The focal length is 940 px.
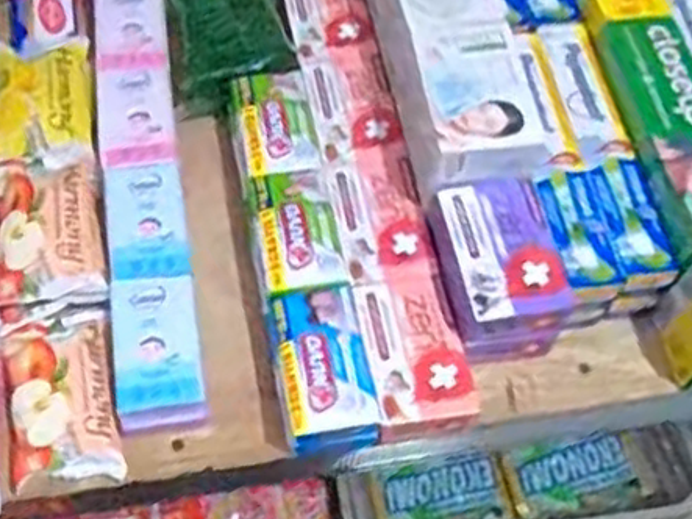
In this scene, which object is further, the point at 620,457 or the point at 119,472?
the point at 620,457

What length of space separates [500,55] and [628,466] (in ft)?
2.532

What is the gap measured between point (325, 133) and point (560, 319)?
0.625ft

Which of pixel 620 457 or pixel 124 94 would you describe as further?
pixel 620 457

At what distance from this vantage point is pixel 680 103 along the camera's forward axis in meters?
0.601

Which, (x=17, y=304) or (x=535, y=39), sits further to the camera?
(x=535, y=39)

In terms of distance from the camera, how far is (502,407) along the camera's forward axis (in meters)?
0.580

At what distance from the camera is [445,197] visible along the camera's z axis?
56.7 centimetres

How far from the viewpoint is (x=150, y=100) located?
2.048ft

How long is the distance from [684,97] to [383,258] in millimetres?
205

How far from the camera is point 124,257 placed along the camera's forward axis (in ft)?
1.842

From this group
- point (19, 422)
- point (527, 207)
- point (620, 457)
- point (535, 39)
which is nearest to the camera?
point (19, 422)

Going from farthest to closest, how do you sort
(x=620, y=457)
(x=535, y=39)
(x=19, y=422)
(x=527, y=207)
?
(x=620, y=457) > (x=535, y=39) > (x=527, y=207) > (x=19, y=422)

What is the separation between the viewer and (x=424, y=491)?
1.170 m

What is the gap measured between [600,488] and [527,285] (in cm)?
75.5

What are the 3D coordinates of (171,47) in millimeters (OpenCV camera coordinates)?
(-123, -149, 654)

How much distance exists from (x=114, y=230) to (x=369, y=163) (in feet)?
0.563

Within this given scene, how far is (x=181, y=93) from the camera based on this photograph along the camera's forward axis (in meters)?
0.638

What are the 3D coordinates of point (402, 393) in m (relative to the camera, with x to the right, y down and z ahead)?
(0.031, 0.075, 0.537)

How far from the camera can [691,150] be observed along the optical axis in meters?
0.584

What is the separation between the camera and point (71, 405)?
529 millimetres

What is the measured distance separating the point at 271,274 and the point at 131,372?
9.9 centimetres

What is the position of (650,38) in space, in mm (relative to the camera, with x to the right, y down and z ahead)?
(191, -140, 628)
